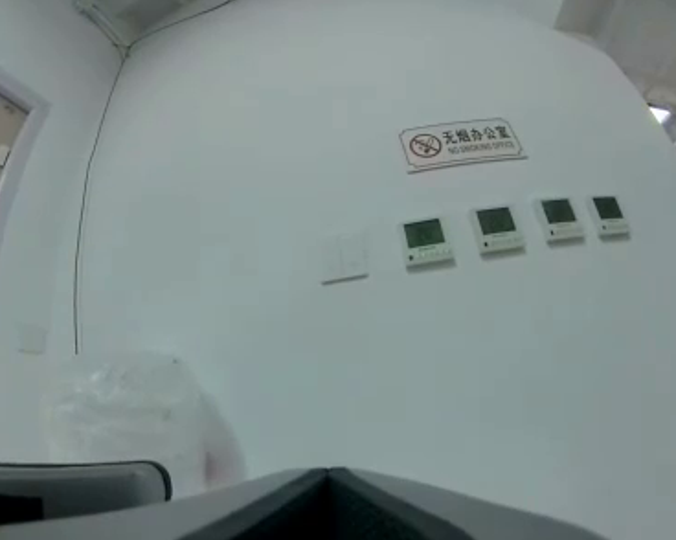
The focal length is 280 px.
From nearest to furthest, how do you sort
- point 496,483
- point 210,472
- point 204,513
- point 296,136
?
point 204,513 → point 496,483 → point 210,472 → point 296,136

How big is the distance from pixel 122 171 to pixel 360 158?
79.1 centimetres

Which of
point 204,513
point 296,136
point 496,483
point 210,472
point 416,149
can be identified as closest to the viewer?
point 204,513

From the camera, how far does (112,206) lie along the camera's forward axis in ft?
2.427

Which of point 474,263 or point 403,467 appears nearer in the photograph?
point 403,467

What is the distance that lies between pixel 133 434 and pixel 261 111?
2.563ft

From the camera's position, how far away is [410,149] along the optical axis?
0.574 metres

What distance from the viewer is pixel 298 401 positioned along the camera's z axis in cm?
44.4

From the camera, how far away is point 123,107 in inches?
38.39

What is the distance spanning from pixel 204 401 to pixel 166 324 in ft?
0.663

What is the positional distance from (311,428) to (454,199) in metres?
0.497

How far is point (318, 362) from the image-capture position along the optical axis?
1.514 feet

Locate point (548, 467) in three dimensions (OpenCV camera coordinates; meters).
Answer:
(0.361, 0.307, 0.324)

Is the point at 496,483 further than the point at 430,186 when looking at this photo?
No

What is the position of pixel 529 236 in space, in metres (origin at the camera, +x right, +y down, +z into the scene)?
(0.350, -0.075, 0.465)

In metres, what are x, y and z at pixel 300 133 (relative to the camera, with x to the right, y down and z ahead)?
(-0.086, -0.328, 0.650)

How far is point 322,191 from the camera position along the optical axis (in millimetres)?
578

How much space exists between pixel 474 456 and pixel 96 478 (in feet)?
1.597

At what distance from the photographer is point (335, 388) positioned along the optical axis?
44.1 cm

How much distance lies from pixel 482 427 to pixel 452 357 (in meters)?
0.126

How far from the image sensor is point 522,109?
0.567 metres

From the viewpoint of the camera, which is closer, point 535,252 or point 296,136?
point 535,252

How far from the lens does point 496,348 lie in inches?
16.27
